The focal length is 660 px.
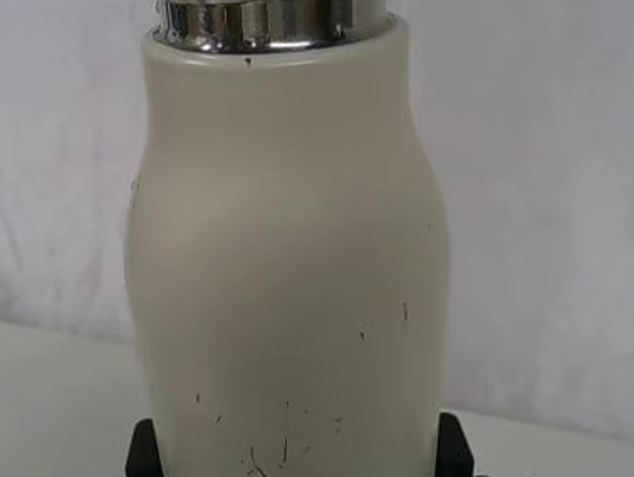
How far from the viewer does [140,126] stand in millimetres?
568

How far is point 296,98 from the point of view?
0.350ft

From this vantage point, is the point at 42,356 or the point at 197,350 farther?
the point at 42,356

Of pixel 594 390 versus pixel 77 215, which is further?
pixel 77 215

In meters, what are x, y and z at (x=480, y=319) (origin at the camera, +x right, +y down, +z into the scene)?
(0.126, 0.063, 0.525)

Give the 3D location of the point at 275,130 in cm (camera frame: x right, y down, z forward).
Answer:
(-0.7, -1.8, 10.9)

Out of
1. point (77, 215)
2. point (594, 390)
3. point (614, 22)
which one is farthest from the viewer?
point (77, 215)

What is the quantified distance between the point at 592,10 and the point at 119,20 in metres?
0.363

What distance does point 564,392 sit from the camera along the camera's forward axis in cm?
52.5

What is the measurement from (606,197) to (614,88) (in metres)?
0.075

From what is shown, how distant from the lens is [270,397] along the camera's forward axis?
0.419 ft

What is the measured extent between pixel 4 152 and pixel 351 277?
1.993 feet

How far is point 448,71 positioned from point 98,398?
35.8 centimetres

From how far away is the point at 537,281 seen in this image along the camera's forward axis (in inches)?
19.76

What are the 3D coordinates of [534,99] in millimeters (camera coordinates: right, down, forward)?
(148, -95, 460)

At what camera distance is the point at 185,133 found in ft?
0.370

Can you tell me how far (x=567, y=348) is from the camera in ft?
1.682

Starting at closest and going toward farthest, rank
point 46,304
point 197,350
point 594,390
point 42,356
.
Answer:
point 197,350 < point 594,390 < point 42,356 < point 46,304

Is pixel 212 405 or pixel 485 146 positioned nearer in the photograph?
pixel 212 405

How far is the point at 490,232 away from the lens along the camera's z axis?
0.499m

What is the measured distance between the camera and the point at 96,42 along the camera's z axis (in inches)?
21.94
